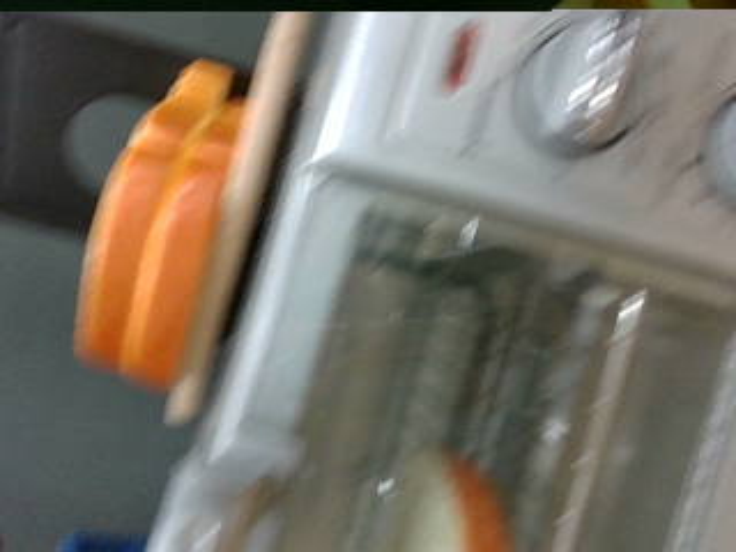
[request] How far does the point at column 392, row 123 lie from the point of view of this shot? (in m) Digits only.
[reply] 0.218
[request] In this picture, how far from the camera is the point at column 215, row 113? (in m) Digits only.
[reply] 0.316
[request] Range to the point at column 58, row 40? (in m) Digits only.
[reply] 0.365
